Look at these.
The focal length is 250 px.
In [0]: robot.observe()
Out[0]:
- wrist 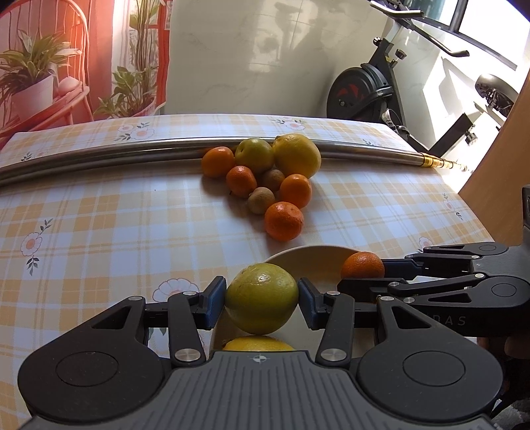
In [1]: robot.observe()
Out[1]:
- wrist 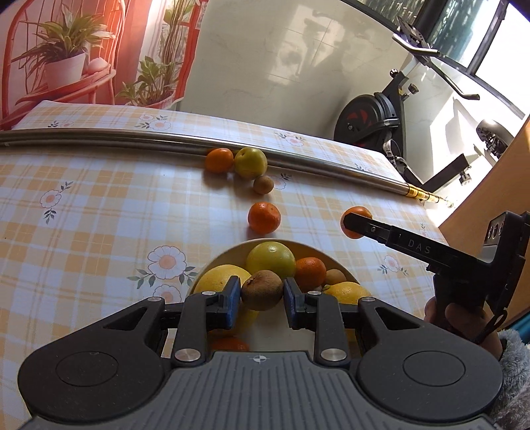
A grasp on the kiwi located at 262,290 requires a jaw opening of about 1.0in.
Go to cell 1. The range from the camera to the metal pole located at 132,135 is 12.0in.
